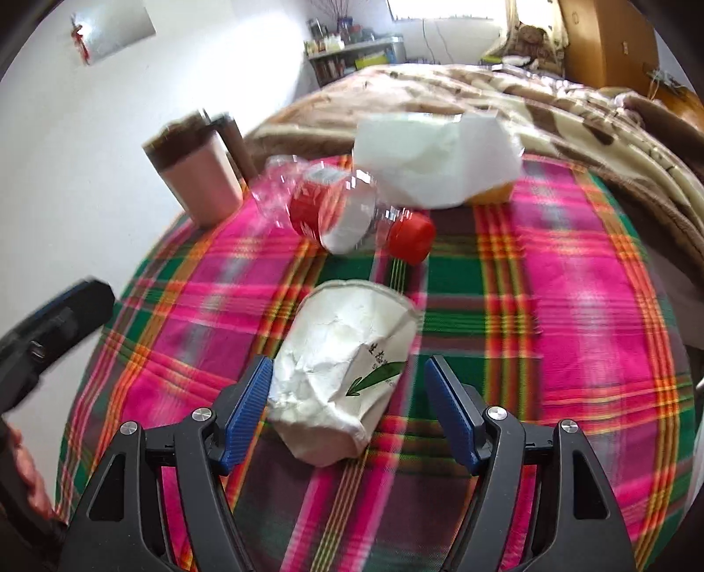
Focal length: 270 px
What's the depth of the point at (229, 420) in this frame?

7.2 cm or so.

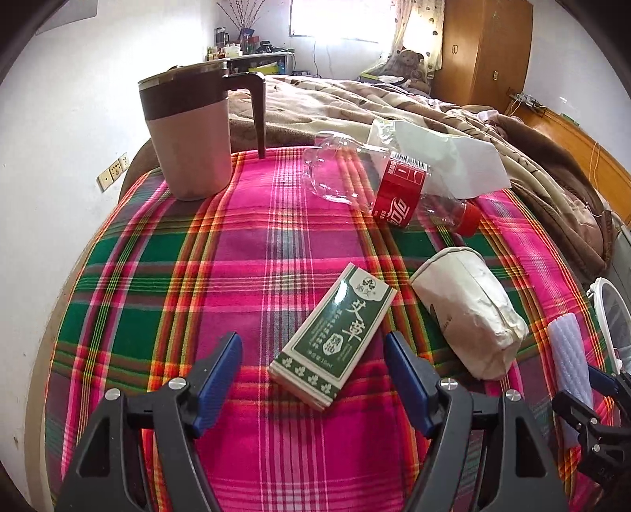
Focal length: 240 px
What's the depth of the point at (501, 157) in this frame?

47.1 cm or so.

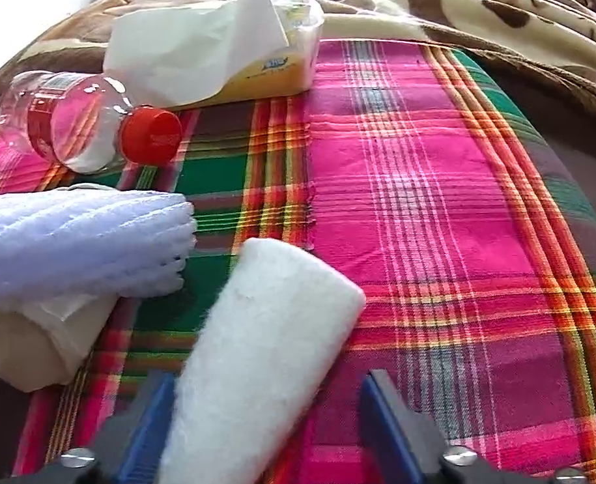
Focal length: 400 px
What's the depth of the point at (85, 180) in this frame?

21.6 cm or so.

